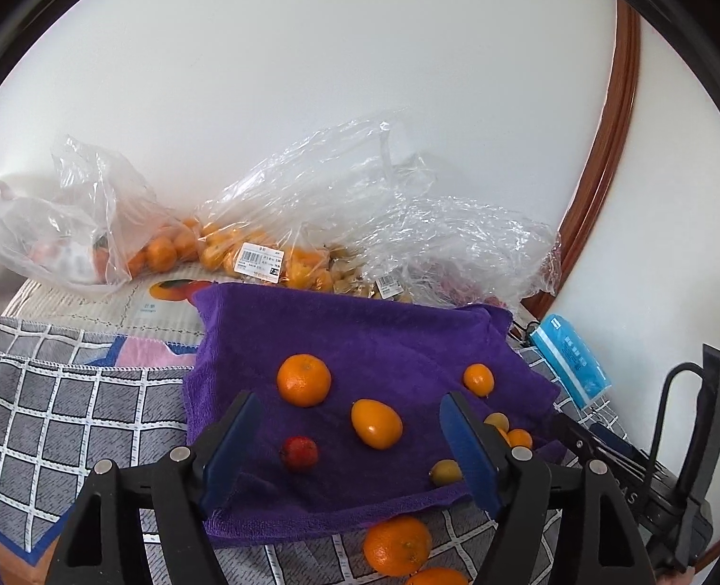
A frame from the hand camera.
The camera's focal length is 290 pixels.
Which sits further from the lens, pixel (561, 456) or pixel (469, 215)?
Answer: Pixel (469, 215) is the more distant one.
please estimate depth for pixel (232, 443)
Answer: Around 0.074 m.
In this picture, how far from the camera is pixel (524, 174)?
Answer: Looks like 0.474 m.
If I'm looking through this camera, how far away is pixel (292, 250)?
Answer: About 0.319 m.
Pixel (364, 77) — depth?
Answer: Depth: 0.321 m.
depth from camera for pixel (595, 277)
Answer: It's about 0.515 m away.
